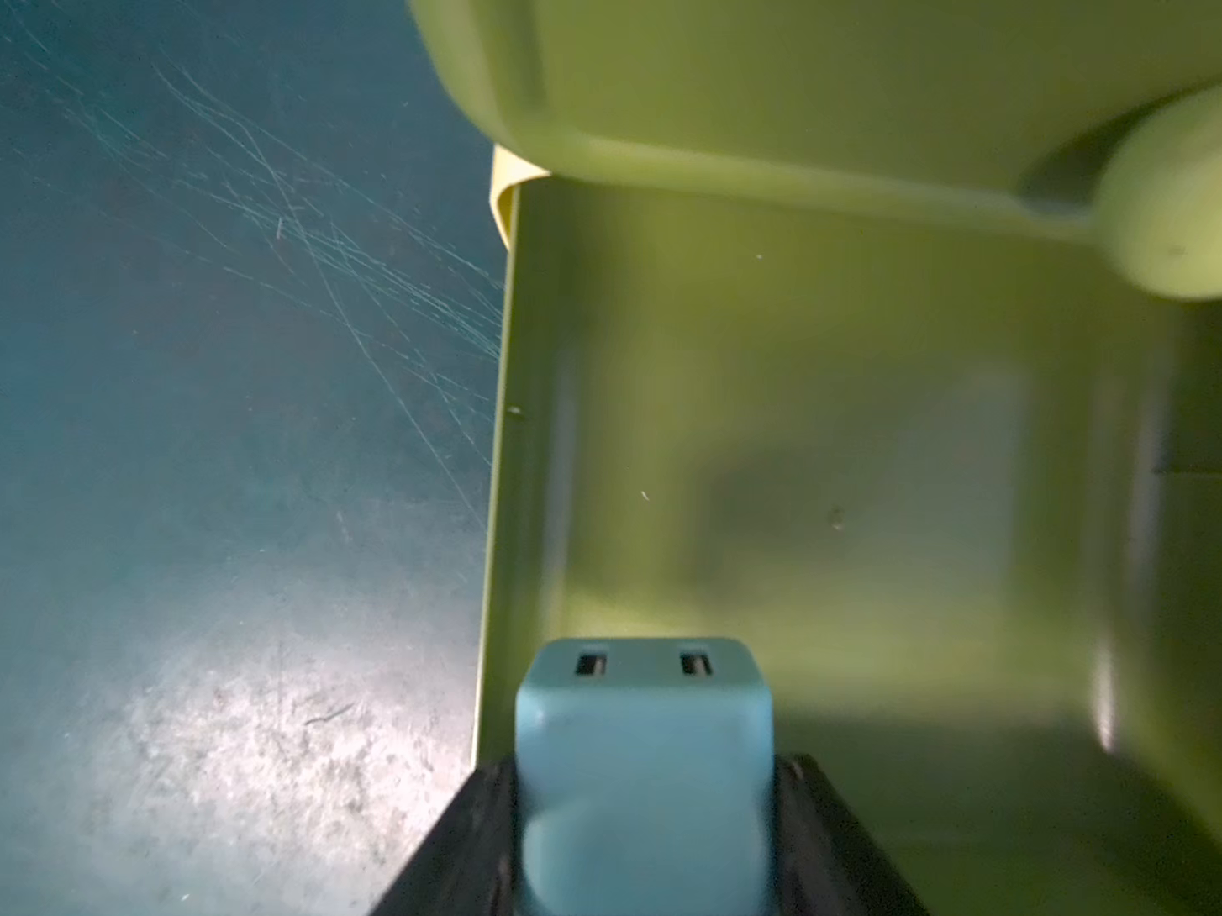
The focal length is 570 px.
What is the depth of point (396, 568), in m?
0.168
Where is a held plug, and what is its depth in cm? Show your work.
Position in the image: (643, 787)
Opposite edges: (519, 822), (771, 821)
Size in the image = sqrt((771 - 519)**2 + (822 - 821)**2) = 252 px
True size ~ 3.7 cm
Depth = focal length * true size / size in the image = 570 * 3.7 / 252 = 8.4 cm
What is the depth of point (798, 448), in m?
0.169
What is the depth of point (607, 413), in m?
0.164
